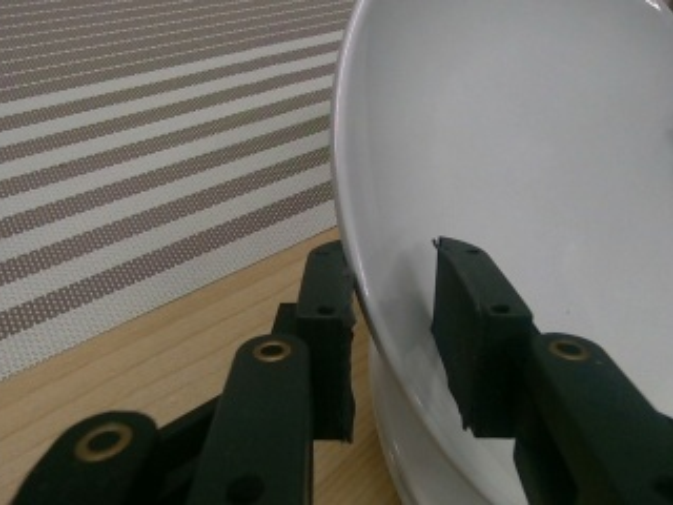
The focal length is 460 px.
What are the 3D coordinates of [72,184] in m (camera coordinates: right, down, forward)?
(-0.116, -0.030, 0.202)

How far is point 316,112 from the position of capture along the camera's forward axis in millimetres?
258

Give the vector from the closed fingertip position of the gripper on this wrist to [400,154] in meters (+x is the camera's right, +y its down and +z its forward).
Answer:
(0.003, -0.032, 0.006)

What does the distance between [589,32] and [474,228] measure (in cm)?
10.9

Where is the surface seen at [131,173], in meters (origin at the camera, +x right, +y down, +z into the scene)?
(-0.094, -0.036, 0.211)

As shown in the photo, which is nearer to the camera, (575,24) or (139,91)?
(575,24)

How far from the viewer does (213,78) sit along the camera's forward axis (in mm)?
265

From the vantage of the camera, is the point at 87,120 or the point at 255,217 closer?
the point at 255,217

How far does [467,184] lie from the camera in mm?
136

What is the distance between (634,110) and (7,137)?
10.92 inches

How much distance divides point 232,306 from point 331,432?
105 mm

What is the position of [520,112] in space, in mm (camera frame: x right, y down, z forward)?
(66, -50, 161)

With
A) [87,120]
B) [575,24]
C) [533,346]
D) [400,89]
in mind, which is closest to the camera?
[533,346]

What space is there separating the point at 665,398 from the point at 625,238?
5.9 cm

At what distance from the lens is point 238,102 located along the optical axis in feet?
0.834

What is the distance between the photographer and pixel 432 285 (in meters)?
0.108

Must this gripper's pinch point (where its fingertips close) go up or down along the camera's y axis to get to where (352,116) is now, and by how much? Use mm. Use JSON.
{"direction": "up", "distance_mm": 38}

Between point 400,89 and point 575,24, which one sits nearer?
point 400,89

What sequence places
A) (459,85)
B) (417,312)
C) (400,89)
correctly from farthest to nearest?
(459,85) > (400,89) > (417,312)

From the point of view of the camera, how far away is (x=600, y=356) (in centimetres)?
6.6

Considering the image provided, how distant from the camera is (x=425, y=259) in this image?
111 mm

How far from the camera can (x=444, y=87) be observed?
0.465 ft

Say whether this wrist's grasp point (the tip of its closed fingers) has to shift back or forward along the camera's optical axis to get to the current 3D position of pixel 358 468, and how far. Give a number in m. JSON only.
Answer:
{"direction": "forward", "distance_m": 0.032}

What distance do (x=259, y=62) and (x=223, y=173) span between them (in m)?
0.102

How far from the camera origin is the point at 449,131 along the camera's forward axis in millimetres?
137

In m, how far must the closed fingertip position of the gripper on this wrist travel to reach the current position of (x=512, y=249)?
0.051

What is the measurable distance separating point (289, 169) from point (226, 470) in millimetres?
189
